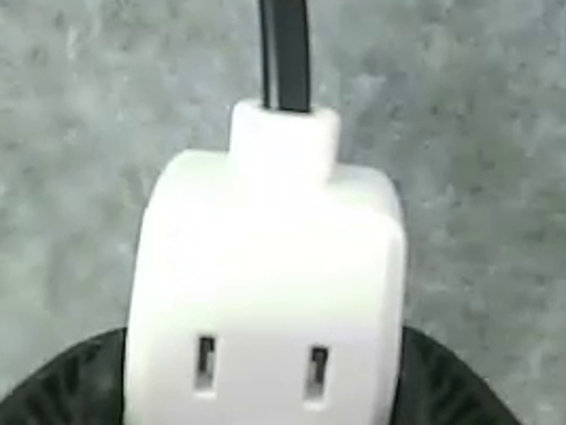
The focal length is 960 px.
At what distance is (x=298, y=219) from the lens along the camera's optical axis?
0.11 m

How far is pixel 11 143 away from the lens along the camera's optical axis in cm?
15.3

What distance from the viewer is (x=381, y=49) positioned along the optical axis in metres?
0.15

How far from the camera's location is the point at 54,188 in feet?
0.50

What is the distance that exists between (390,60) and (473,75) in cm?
1.3

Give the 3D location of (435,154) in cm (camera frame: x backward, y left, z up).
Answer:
(-14.8, -2.4, 0.9)

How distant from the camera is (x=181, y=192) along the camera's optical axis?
0.373 feet

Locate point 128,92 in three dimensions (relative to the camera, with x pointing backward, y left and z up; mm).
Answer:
(-150, 24, 19)

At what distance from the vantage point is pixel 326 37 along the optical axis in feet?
0.48

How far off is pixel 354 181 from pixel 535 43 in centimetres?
4.7

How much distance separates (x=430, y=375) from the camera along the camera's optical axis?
11.8cm

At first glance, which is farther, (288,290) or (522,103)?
(522,103)

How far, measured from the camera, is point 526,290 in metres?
0.15

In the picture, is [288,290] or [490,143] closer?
[288,290]

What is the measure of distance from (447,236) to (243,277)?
0.162ft

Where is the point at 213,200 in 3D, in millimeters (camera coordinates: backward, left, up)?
(-112, 8, 1)

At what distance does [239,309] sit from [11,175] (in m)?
0.06

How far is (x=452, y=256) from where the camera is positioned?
15.0 centimetres

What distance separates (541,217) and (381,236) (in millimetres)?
47
